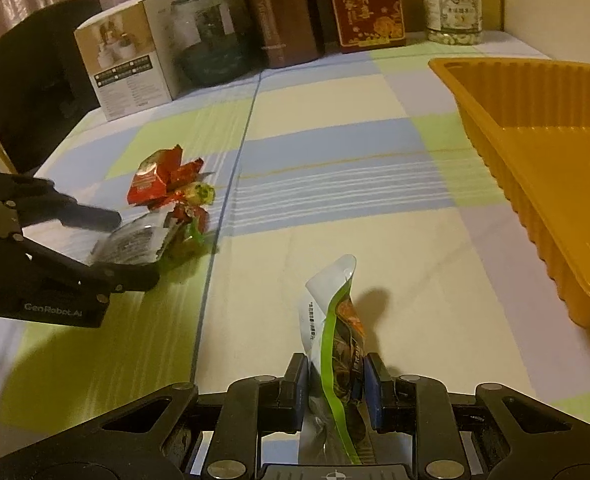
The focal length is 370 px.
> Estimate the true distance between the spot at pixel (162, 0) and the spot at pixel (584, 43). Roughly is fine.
25 inches
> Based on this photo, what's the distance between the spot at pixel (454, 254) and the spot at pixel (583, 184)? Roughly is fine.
6 inches
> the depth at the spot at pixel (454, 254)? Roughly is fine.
8 inches
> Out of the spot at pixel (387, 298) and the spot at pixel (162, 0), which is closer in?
The spot at pixel (387, 298)
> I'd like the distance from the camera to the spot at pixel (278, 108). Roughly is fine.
17 inches
